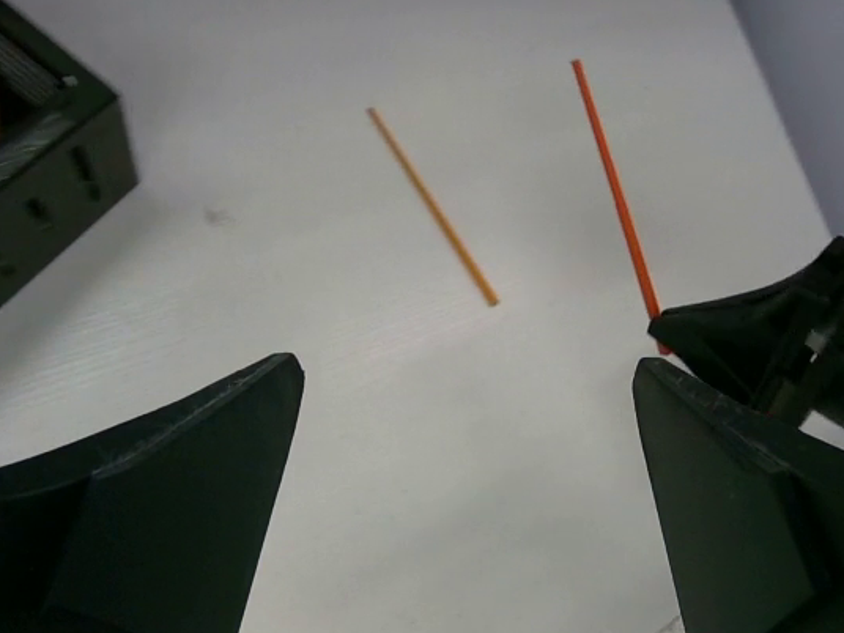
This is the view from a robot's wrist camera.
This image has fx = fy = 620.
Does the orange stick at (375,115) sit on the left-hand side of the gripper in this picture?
yes
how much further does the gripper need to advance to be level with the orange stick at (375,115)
The orange stick at (375,115) is 34.6 cm ahead.
